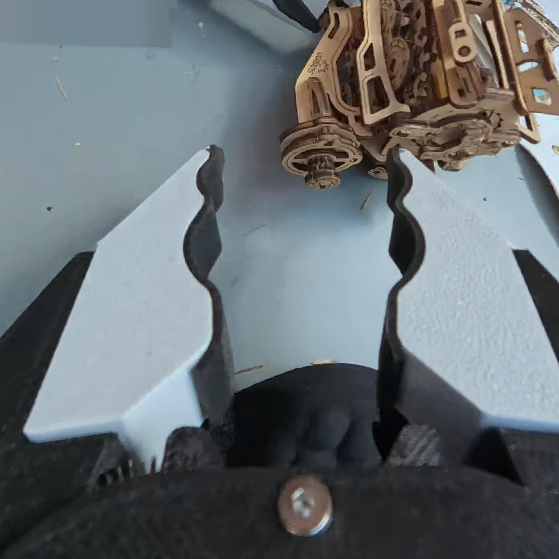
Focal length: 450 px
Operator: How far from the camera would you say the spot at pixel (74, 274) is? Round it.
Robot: ~9 centimeters.
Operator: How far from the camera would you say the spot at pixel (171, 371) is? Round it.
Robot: ~7 centimeters.
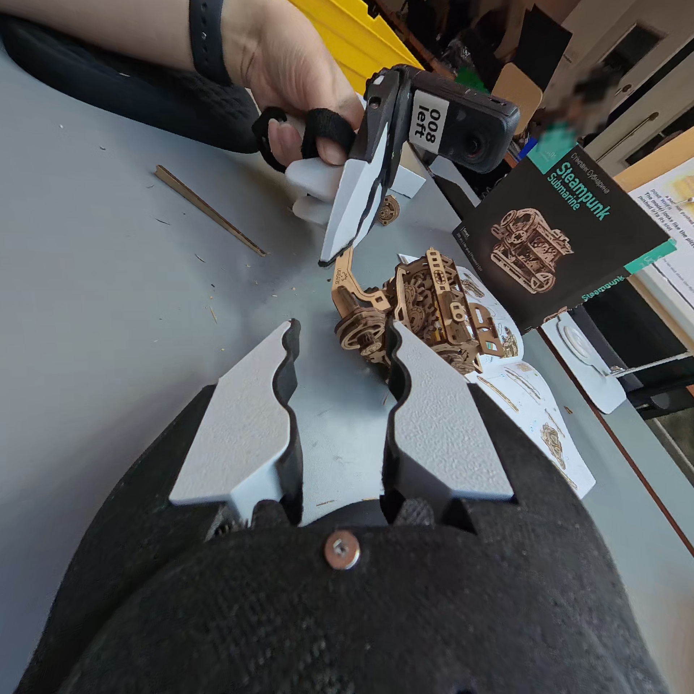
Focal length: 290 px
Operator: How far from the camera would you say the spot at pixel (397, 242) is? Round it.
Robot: ~36 centimeters.
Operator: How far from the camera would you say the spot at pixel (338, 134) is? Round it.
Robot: ~19 centimeters.
